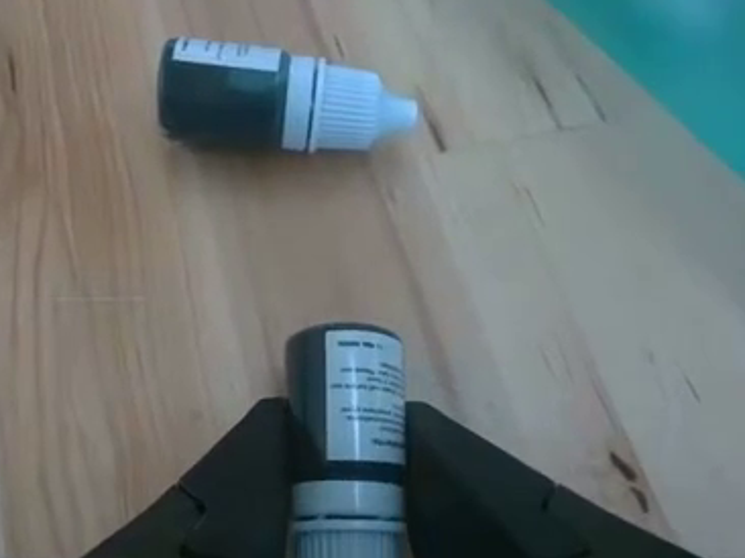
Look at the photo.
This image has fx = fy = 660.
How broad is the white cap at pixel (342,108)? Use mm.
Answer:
15 mm.
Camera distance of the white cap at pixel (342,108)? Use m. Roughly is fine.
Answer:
0.12 m.
